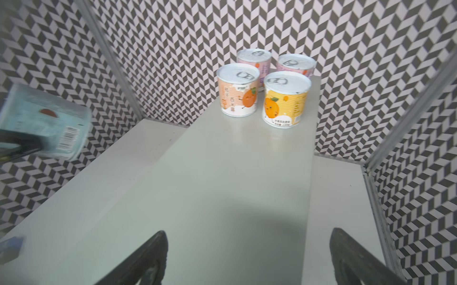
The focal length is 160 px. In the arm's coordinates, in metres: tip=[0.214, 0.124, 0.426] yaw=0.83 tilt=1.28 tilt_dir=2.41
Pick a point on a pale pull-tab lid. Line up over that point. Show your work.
Pale pull-tab lid: pixel (281, 81)
Where the gripper would land: (245, 272)
Gap right in the image ≈ 0.062 m
Gap up in the image ≈ 0.227 m
Image right, in the arm's axes = (cos(yaw), sin(yaw)) = (cos(0.83), sin(0.83)) = (0.675, 0.738)
Image up, in the arm's axes = (-sin(yaw), cos(yaw)) = (-0.738, 0.675)
Move = gap right · image right + gap up · image up = 0.062 · (0.675, 0.738) + 0.227 · (-0.738, 0.675) = (-0.126, 0.199) m
Goal = tip + move = (0.214, 0.124) + (-0.126, 0.199) = (0.088, 0.323) m
Length of the move = √((-0.126)² + 0.199²) = 0.236 m
Lined up already (within 0.02 m)? 0.236 ≥ 0.02, so no
